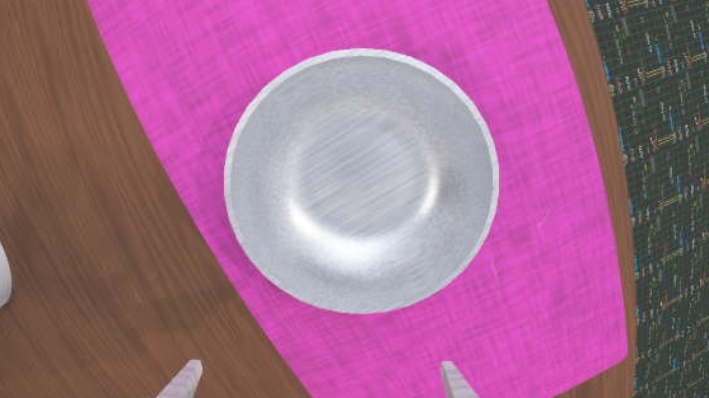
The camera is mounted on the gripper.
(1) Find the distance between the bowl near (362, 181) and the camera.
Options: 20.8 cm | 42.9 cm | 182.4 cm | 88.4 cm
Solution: 20.8 cm
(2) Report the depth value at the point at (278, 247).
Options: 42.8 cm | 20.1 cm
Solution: 20.1 cm
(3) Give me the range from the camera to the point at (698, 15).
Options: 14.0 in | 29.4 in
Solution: 29.4 in
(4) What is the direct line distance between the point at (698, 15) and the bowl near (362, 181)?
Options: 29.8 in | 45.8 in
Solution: 45.8 in
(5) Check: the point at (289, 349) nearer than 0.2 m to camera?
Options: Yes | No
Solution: No
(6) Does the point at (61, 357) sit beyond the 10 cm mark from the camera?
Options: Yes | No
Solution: Yes
